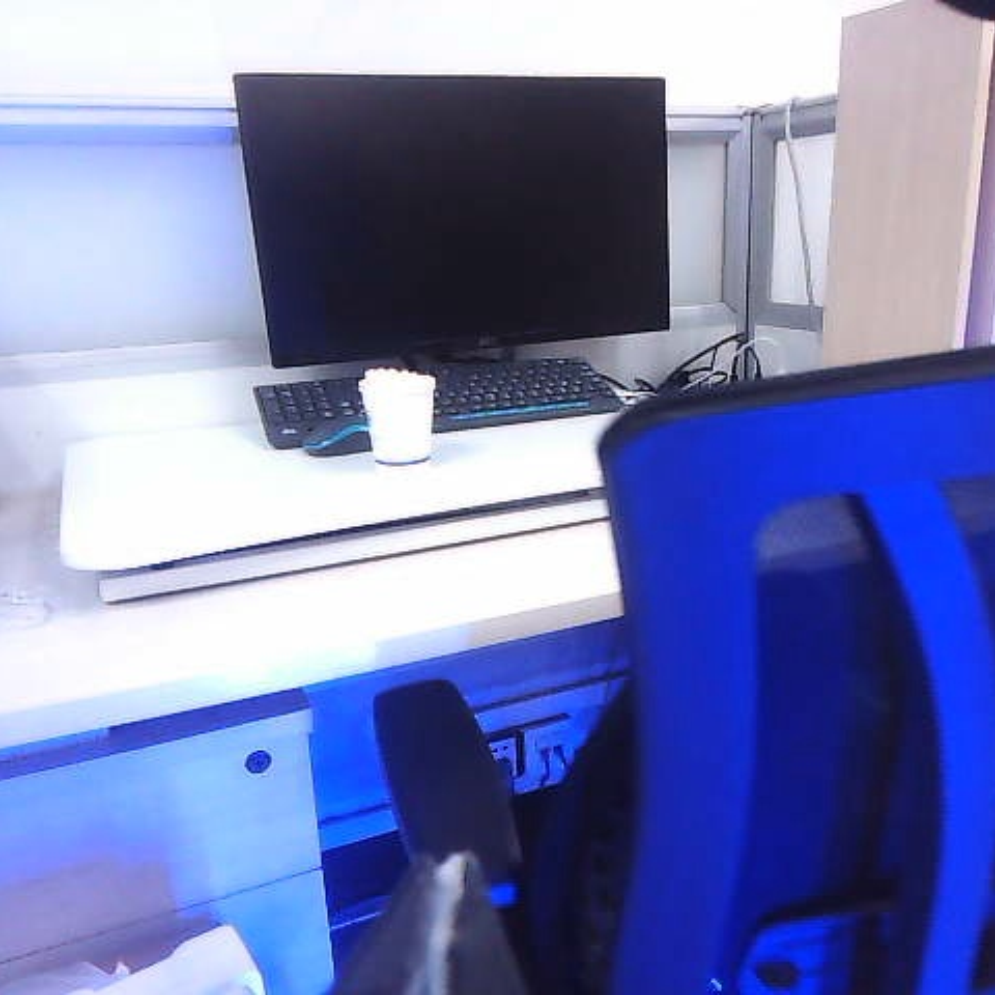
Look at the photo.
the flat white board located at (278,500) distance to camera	88.6 centimetres
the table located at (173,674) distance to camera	68.0 centimetres
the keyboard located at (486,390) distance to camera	118.3 centimetres
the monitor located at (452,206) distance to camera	115.0 centimetres
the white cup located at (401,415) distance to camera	95.9 centimetres
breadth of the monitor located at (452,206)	31.9 centimetres
